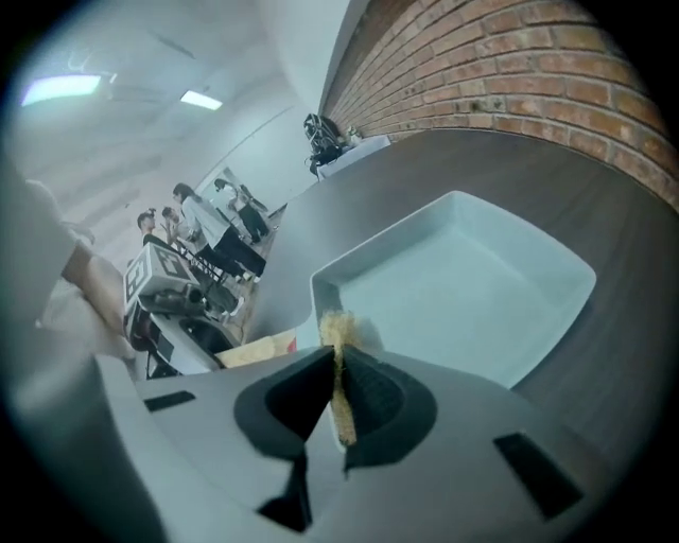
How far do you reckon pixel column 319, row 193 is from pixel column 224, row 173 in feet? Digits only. 15.3
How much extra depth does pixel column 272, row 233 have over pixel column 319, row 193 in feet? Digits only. 9.2
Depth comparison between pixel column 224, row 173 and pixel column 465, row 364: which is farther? pixel column 224, row 173
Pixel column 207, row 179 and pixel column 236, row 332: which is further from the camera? pixel column 207, row 179
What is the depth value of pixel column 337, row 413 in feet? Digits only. 0.3
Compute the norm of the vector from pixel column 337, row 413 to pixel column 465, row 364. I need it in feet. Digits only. 0.3
